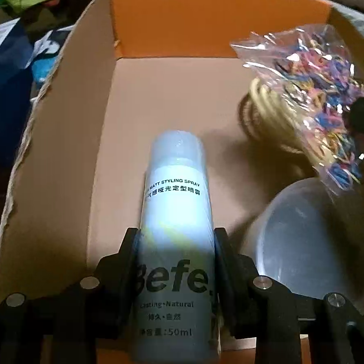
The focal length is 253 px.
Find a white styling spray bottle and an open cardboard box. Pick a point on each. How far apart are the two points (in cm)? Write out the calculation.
White styling spray bottle: pixel (175, 218), depth ≈ 10.5 cm
Open cardboard box: pixel (112, 112), depth ≈ 21.8 cm
Gap across the image ≈ 9.2 cm
Depth gap = 21.8 - 10.5 = 11.3 cm
Straight-line distance = √(gap across the image² + depth gap²) = √(9.2² + 11.3²) = 14.6 cm
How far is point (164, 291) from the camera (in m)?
0.086
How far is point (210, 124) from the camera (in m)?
0.215
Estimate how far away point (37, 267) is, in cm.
9.6
